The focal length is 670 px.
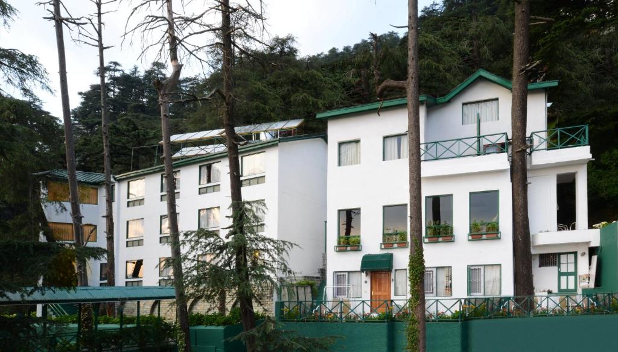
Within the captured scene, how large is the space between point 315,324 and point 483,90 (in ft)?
40.3

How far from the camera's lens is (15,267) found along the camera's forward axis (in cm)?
1420

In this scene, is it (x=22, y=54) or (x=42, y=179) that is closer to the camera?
(x=22, y=54)

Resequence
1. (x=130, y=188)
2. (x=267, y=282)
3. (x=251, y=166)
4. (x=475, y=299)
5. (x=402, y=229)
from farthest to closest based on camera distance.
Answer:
1. (x=130, y=188)
2. (x=251, y=166)
3. (x=402, y=229)
4. (x=475, y=299)
5. (x=267, y=282)

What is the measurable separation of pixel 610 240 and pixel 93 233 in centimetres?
2967

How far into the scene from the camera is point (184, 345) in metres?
22.2

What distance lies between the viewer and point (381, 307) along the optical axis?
25.6 meters

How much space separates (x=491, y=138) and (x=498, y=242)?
15.7 feet

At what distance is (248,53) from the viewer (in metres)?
19.8

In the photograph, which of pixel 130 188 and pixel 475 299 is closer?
pixel 475 299

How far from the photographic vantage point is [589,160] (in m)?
25.7

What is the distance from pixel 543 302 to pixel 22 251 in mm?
16642

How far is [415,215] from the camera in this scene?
66.4ft

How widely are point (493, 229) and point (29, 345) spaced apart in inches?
677

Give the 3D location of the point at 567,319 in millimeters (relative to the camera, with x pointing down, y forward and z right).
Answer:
(4471, 20812, 8066)

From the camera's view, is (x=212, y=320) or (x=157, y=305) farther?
(x=157, y=305)

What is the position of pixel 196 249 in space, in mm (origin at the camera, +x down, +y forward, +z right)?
(2141, 19328, -3260)

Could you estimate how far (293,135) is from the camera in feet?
117

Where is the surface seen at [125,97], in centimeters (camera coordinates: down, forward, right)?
(-764, 6519, -1795)

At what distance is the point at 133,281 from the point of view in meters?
38.6

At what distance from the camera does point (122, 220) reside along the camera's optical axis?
1578 inches

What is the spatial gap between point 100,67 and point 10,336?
1565 centimetres

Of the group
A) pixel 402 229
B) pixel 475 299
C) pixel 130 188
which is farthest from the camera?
pixel 130 188
